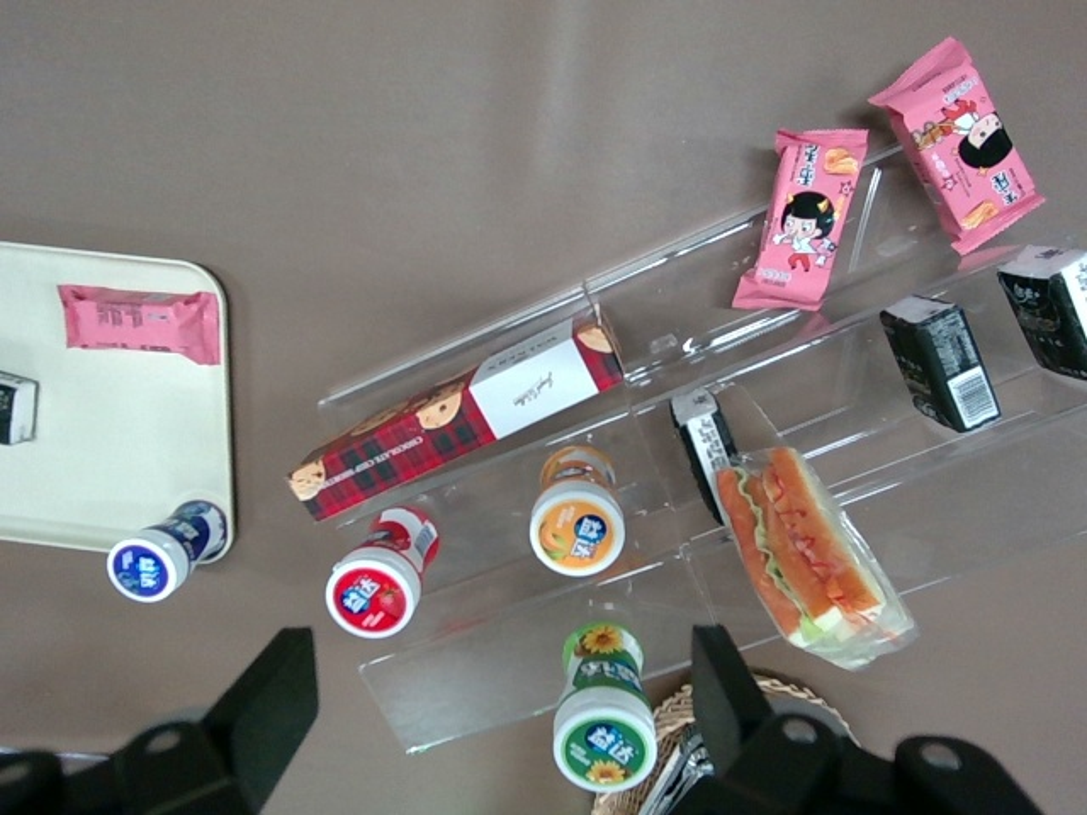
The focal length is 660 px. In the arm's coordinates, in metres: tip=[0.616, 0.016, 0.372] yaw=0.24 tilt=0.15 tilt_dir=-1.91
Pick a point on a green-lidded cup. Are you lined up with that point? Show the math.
Green-lidded cup: at (602, 713)
Going straight down, the gripper lands at: (572, 385)
Offset right in the image ≈ 0.020 m
Offset up in the image ≈ -0.149 m
Image right, in the arm's axes = (cos(yaw), sin(yaw)) = (cos(0.24), sin(0.24)) = (0.971, 0.238)
Image up, in the arm's axes = (-sin(yaw), cos(yaw)) = (-0.238, 0.971)
Move = offset right × image right + offset up × image up = 0.020 × (0.971, 0.238) + (-0.149) × (-0.238, 0.971) = (0.055, -0.140) m
Goal = tip + move = (0.616, 0.016) + (0.055, -0.140) = (0.671, -0.124) m
Distance to move = √(0.055² + (-0.140)²) = 0.150 m
Lined up (within 0.02 m)? 0.150 ≥ 0.02, so no
